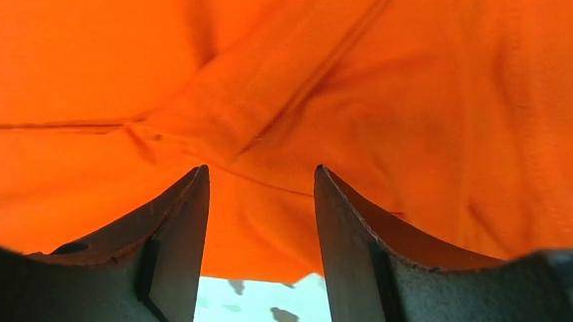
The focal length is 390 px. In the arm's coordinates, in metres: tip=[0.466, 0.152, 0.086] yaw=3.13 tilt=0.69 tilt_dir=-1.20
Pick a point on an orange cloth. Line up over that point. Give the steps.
Orange cloth: pixel (139, 34)
Going straight down, the gripper lands at: (298, 134)
Error right in the image ~ -0.095 m
Error up in the image ~ 0.054 m
Image right, in the arm's axes = (cos(yaw), sin(yaw)) = (cos(3.13), sin(3.13)) = (-1.000, 0.012)
Image up, in the arm's axes = (-sin(yaw), cos(yaw)) = (-0.012, -1.000)
Move = error right * image right + error up * image up = -0.095 * (-1.000, 0.012) + 0.054 * (-0.012, -1.000) = (0.094, -0.055) m
Target = tip + move = (0.466, 0.152) + (0.094, -0.055) = (0.560, 0.097) m
Length of the move = sqrt(0.094**2 + (-0.055)**2) = 0.109 m
Already lined up (within 0.02 m)? 0.109 >= 0.02, so no
